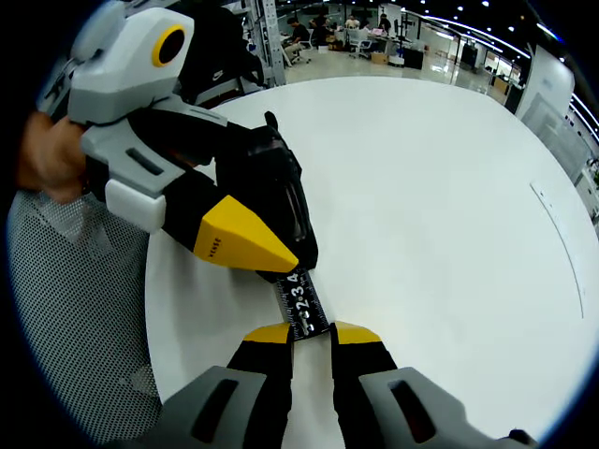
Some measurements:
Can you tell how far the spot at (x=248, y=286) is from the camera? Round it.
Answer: Approx. 6 inches.
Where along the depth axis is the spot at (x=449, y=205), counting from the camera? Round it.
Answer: Approx. 7 inches.
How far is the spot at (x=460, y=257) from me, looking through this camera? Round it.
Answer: Approx. 5 inches.
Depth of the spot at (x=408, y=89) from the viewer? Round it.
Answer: Approx. 14 inches.
